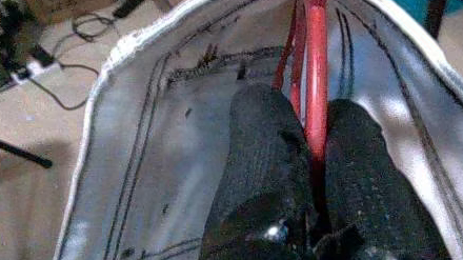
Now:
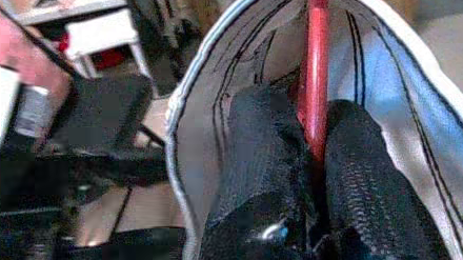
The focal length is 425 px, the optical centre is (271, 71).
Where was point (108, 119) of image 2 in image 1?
out of view
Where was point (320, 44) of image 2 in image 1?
moved
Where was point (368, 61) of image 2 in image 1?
moved
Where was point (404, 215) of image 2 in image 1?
on the gripper
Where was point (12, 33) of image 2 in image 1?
out of view
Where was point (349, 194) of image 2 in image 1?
on the gripper
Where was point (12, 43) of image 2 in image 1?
out of view
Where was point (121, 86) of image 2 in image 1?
out of view
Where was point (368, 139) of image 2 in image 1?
on the gripper
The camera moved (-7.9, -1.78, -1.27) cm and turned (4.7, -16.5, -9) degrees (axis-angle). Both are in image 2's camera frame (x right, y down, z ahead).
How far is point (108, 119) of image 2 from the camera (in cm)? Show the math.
Match in image 1: out of view, so can't triangulate
Depth ≈ 93.5 cm
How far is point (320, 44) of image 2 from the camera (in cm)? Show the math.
Match in image 1: it moved, so can't triangulate
Depth ≈ 8.6 cm
